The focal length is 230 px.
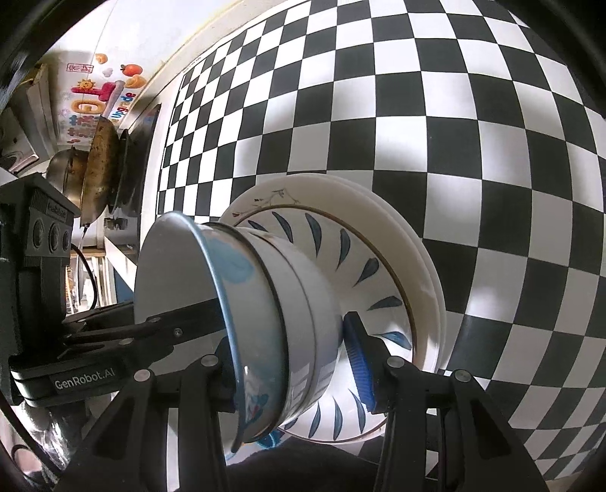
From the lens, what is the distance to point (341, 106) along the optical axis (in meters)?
0.165

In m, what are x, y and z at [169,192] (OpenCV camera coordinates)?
(-0.226, -0.110, 0.347)

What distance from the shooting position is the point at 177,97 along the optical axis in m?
0.354

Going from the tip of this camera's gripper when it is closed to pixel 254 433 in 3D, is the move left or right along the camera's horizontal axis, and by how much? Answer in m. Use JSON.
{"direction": "left", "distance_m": 0.020}

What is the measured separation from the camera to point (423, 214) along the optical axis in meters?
0.140

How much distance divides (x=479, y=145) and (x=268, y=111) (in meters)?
0.199

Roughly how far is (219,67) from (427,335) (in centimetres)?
42.7

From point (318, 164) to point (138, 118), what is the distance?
788mm

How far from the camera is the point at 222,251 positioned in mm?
85

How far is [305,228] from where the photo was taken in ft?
0.487

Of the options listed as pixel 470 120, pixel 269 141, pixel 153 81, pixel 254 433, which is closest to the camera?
pixel 254 433

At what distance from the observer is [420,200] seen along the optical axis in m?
0.140

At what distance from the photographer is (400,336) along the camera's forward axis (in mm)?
120

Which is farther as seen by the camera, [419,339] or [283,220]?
[283,220]

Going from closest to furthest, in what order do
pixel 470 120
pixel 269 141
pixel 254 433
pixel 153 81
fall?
pixel 254 433, pixel 470 120, pixel 269 141, pixel 153 81

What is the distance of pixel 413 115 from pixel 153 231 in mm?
192

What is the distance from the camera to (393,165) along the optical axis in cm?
14.8

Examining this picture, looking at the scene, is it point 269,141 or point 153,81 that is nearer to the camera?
point 269,141

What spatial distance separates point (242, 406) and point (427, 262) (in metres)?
0.108

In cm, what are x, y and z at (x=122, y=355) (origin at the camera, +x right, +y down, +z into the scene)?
(-8.2, 4.6, 7.6)

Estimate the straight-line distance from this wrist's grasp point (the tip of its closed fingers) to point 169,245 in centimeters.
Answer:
9.4

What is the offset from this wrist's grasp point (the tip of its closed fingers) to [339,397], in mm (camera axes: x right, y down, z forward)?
(29, 73, 26)

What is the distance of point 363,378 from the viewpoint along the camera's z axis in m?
0.082

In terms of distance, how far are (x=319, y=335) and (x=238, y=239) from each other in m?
0.055

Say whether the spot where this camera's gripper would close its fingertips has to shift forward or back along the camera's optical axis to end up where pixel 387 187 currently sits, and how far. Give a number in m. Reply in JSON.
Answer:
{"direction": "forward", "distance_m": 0.024}

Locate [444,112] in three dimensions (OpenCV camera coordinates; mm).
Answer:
(102, -101, 120)

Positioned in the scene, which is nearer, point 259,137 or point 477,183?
point 477,183
